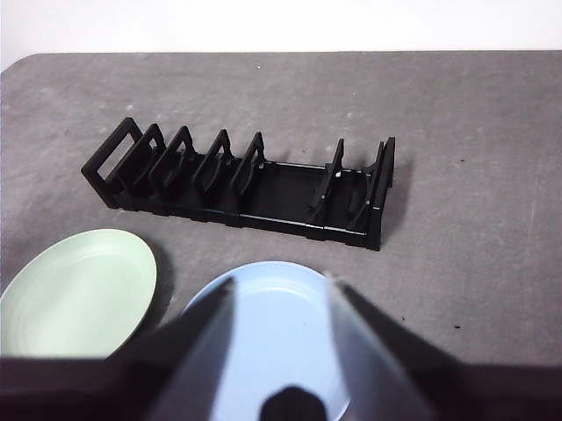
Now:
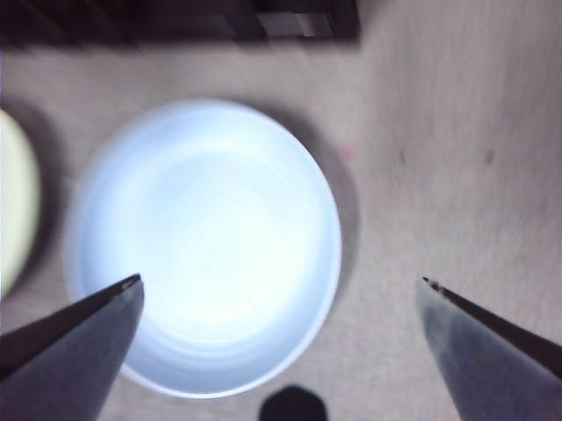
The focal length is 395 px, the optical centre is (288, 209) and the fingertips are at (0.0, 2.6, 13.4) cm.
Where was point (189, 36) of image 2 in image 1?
[279, 228]
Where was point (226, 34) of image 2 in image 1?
[302, 232]
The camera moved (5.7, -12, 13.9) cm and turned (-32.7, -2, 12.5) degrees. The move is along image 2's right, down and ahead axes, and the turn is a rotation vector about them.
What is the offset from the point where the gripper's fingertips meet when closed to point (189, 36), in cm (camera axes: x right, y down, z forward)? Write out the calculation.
Match in image 1: (279, 228)
Lens distortion: small
Corrected for the turn = (279, 228) rotated by (32.7, 2, -12.5) degrees = (270, -16)
Parallax in x = 270 - 189 = 81 px
Pixels from centre = 270 - 288 = -18 px
Depth = (focal length * move right - pixels from centre * move ahead) / parallax = (395 * 5.7 - (-18) * 13.9) / 81 = (2251.5 - (-250.2)) / 81 = 2501.7 / 81 = 30.9 cm
Right of the camera = (x - centre x) * depth / focal length = (189 - 288) * 30.9 / 395 = -7.7 cm
Down from the camera = (y - centre y) * depth / focal length = (36 - 209) * 30.9 / 395 = -13.5 cm
From the fingertips = (right, down, depth) - fingertips = (-7.7, -13.5, 30.9) - (0.0, 2.6, 13.4) = (-7.7, -16.1, 17.5) cm
Is that point where the fingertips would close? no
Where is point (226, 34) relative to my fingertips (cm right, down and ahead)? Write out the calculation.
Match in image 1: (302, 232)
Lens distortion: small
Corrected for the turn = (302, 232) rotated by (32.7, 2, -12.5) degrees = (297, -18)
Parallax in x = 297 - 226 = 71 px
Pixels from centre = 297 - 288 = 9 px
Depth = (focal length * move right - pixels from centre * move ahead) / parallax = (395 * 5.7 - 9 * 13.9) / 71 = (2251.5 - 125.1) / 71 = 2126.4 / 71 = 29.9 cm
Right of the camera = (x - centre x) * depth / focal length = (226 - 288) * 29.9 / 395 = -4.7 cm
Down from the camera = (y - centre y) * depth / focal length = (34 - 209) * 29.9 / 395 = -13.2 cm
From the fingertips = (right, down, depth) - fingertips = (-4.7, -13.2, 29.9) - (0.0, 2.6, 13.4) = (-4.7, -15.8, 16.5) cm
Is that point where the fingertips would close? no
